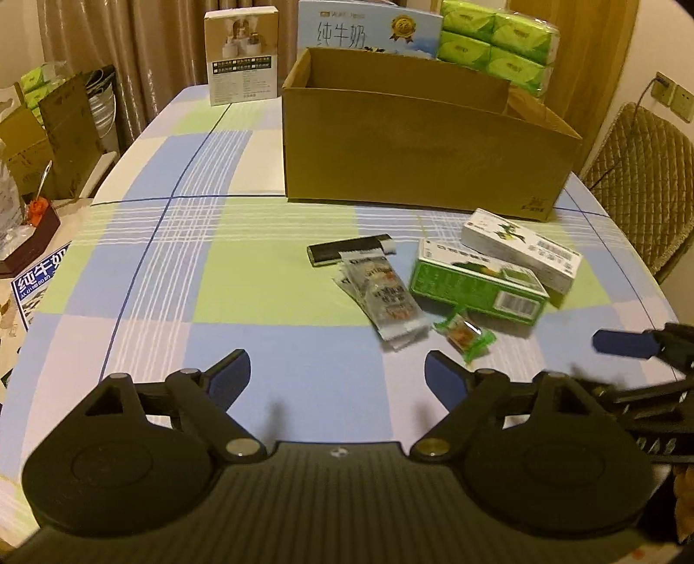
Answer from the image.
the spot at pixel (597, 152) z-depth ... 74.1 cm.
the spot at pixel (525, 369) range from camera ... 22.6 cm.
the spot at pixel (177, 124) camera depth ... 46.3 cm.
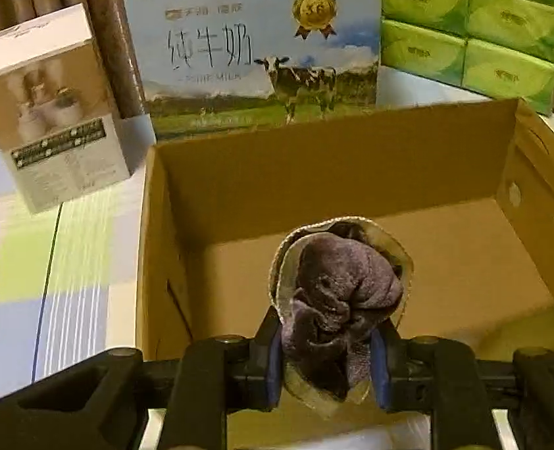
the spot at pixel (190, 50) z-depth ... 49.6 cm.
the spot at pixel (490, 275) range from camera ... 41.7 cm.
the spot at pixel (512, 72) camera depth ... 56.2 cm.
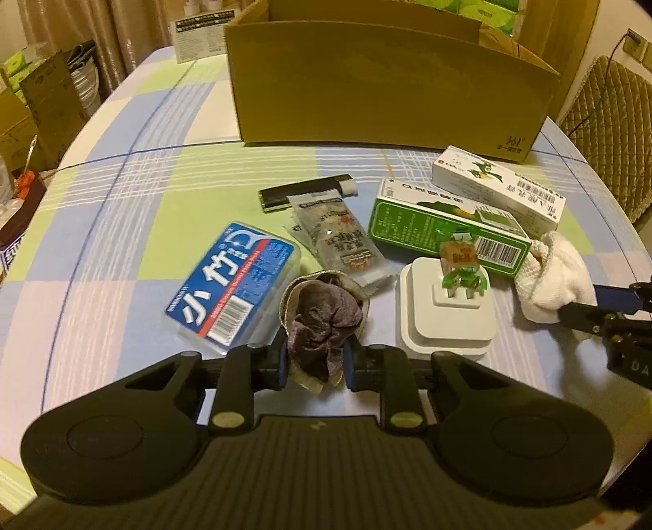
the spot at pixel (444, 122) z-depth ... 26.2 cm.
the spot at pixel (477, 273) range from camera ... 16.7 cm.
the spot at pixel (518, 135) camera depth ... 26.3 cm.
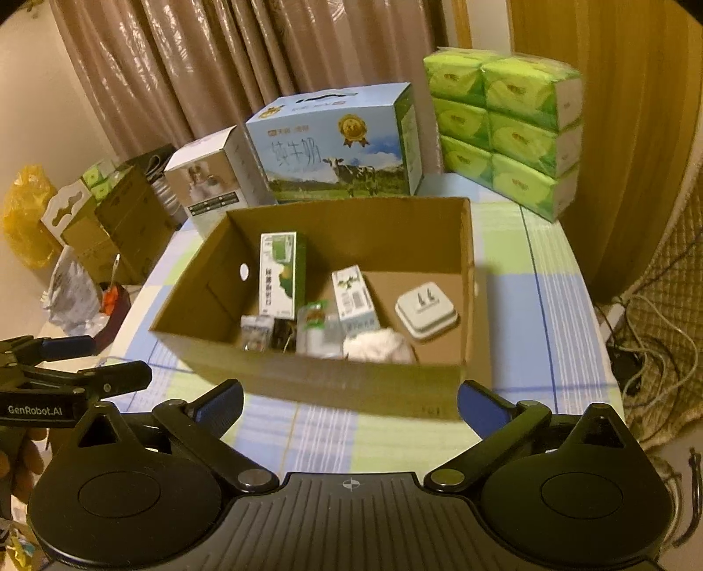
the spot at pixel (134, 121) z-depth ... 130.1 cm.
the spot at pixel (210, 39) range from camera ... 95.2 cm.
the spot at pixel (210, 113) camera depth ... 126.4 cm.
